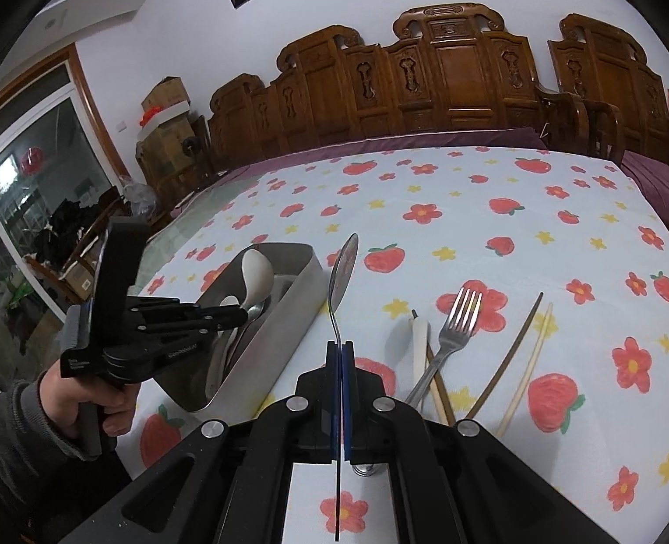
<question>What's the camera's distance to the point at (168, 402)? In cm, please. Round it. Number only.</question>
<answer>25</answer>
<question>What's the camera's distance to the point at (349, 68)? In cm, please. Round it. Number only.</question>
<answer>108</answer>
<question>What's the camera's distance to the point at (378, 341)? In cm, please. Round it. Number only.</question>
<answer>24</answer>
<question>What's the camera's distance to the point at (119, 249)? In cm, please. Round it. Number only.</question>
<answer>13</answer>
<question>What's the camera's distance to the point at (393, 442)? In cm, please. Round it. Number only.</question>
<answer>6</answer>
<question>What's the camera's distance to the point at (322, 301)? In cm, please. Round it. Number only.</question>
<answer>29</answer>
